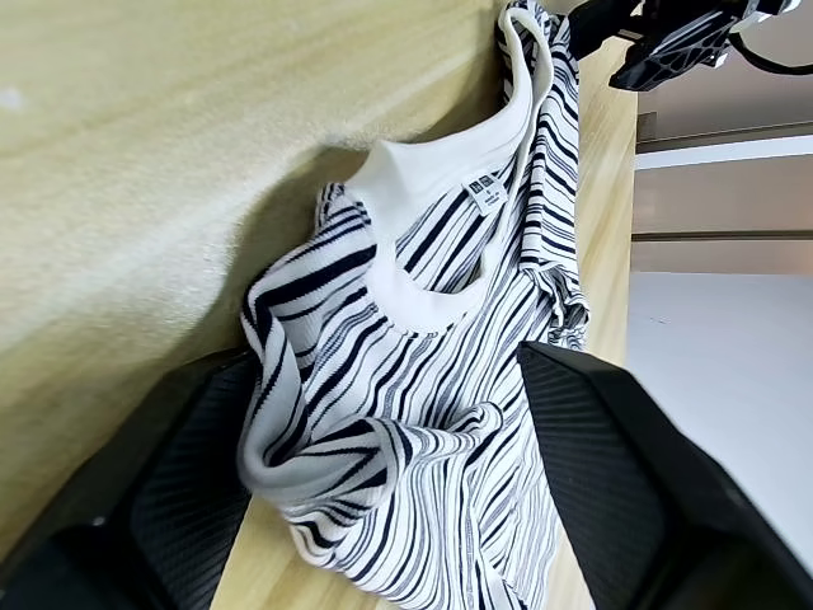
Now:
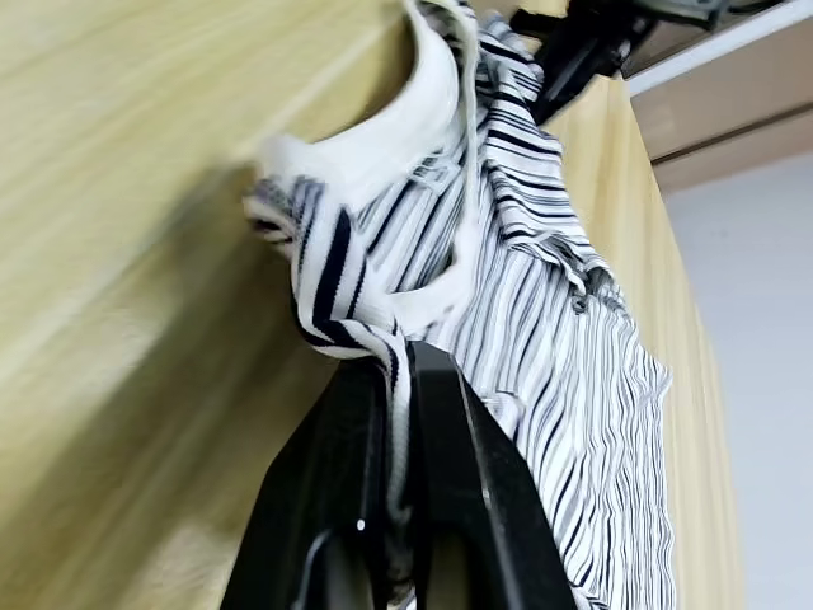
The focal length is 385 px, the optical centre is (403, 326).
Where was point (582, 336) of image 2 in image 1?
hidden
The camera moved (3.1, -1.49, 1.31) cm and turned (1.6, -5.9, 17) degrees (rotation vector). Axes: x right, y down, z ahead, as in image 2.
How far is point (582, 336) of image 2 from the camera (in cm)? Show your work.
In image 1: hidden, so can't triangulate
Depth by eye ≈ 25.1 cm
